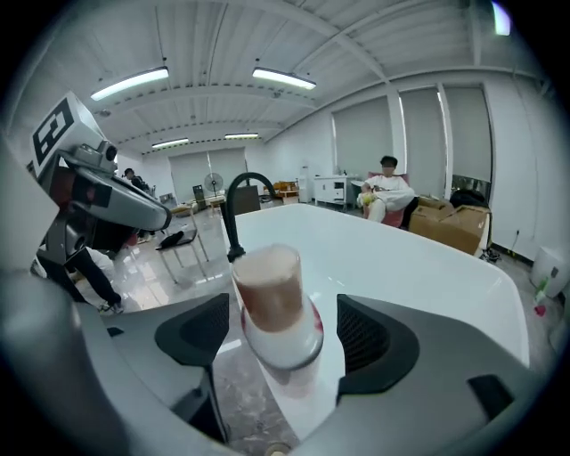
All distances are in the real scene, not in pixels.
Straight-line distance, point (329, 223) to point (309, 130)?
approximately 388 cm
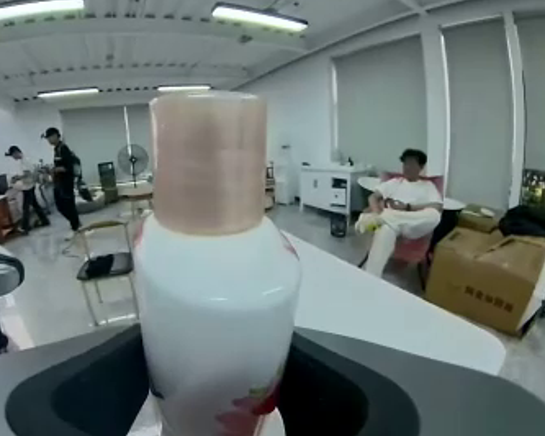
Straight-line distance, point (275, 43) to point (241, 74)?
approximately 173 cm
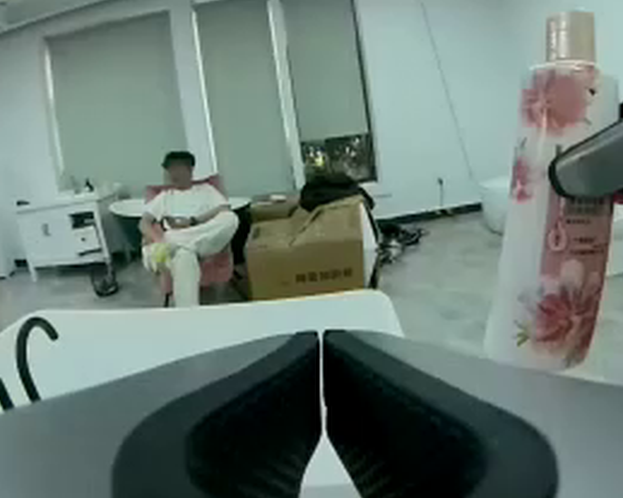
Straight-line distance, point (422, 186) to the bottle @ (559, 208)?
approximately 357 cm
